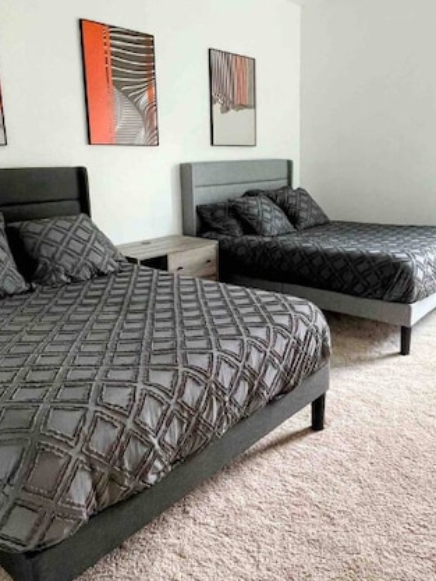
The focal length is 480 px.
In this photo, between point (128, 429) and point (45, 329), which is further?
point (45, 329)

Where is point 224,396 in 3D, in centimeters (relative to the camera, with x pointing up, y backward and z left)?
(-35, -164, -3)

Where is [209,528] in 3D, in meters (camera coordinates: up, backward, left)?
(-0.83, -1.78, 0.02)

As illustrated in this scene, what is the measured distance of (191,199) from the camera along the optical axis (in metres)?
3.99

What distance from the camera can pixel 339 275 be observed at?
3.17 metres

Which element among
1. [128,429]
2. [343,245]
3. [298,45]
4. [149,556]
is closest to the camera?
[128,429]

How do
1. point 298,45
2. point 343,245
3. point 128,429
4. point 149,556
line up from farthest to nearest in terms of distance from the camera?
point 298,45 → point 343,245 → point 149,556 → point 128,429

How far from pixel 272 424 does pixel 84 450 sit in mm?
902

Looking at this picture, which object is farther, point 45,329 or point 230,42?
point 230,42

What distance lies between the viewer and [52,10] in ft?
9.82

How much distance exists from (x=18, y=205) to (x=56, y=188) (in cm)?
27

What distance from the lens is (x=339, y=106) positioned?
4.80 m

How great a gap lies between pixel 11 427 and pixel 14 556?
0.31m

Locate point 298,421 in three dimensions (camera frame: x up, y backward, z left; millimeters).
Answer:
(-633, -2399, -409)

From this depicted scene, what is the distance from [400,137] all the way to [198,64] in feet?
6.77

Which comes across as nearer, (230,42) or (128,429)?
(128,429)

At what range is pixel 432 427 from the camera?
7.51 ft

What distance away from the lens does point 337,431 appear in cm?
230

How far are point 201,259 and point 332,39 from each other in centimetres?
288

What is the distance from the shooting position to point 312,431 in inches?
91.3

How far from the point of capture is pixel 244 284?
378cm

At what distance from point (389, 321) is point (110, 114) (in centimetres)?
239

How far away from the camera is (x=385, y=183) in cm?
467
